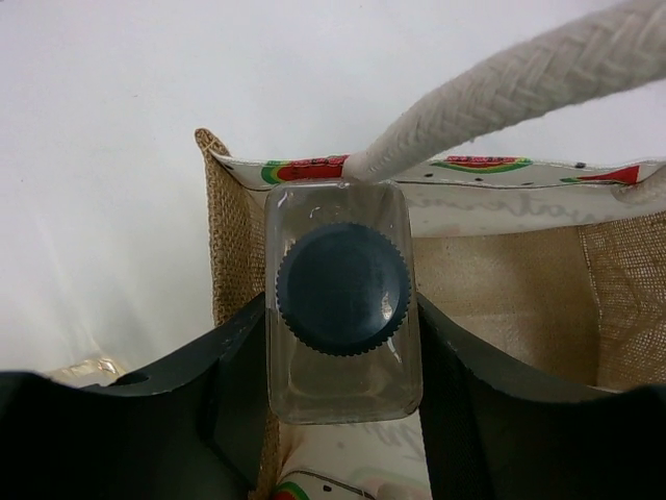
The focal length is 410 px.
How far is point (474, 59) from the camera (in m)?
0.314
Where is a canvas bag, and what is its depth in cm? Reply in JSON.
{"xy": [565, 296], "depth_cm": 27.7}
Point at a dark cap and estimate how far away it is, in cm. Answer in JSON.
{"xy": [343, 291], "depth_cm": 10.7}
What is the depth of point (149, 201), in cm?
30.1
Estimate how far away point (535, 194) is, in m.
0.177
